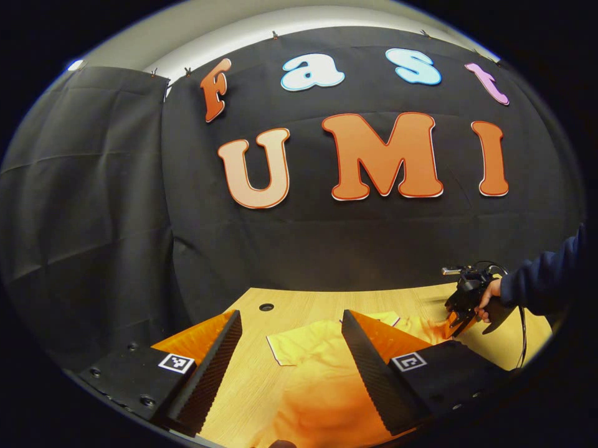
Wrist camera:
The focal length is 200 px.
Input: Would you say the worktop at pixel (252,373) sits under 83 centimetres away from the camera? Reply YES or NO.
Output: YES
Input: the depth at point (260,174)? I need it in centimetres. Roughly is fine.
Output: About 72 centimetres
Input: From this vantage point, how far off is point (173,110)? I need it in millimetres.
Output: About 707 millimetres
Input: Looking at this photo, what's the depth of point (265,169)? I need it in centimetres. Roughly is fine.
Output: About 71 centimetres
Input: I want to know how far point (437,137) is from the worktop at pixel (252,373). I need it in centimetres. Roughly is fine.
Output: About 94 centimetres
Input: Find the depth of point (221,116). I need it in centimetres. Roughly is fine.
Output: About 69 centimetres
